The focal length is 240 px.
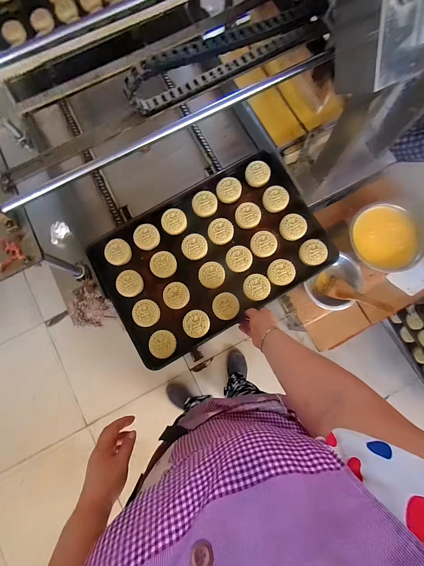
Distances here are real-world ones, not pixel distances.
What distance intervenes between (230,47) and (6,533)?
2118mm

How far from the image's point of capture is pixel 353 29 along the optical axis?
1.371 ft

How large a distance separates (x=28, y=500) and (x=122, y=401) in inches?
24.19

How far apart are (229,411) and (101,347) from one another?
1.258 m

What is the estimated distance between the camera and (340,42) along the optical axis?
0.449 m

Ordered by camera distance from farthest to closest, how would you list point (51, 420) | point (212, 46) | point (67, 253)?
point (51, 420)
point (67, 253)
point (212, 46)

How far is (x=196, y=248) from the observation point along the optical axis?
672mm

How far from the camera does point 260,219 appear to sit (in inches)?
27.28

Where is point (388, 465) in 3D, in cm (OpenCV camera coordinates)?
(13.8, 14.3, 19.0)

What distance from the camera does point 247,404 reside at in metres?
0.436

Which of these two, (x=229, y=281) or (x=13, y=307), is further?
(x=13, y=307)

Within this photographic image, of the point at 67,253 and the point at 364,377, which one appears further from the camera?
the point at 364,377

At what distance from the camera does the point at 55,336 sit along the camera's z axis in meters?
1.315

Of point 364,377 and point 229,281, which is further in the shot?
point 364,377

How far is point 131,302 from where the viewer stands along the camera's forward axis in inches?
25.63

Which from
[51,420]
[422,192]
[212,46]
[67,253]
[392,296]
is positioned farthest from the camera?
[422,192]

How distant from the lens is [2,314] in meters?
1.297

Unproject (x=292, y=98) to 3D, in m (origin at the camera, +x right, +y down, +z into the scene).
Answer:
(0.230, -0.528, 0.696)

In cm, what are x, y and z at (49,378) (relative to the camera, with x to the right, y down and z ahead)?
(-87.2, 51.1, 130.2)

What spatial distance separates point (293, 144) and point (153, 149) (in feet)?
1.429

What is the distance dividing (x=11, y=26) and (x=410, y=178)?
2.051m

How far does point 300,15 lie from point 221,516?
82.8 cm

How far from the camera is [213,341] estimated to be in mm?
1320
